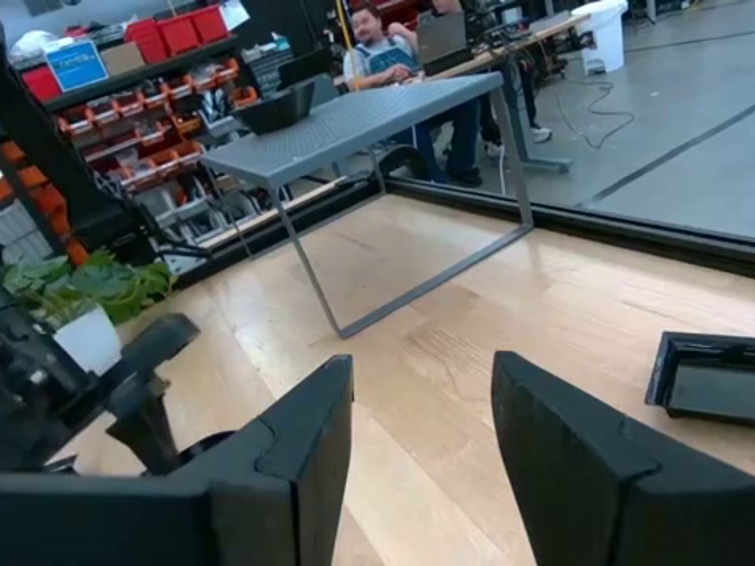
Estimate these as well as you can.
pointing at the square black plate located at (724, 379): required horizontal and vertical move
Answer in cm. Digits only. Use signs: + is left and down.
[-17.7, +8.4]
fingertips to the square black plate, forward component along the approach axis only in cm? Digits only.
13.7
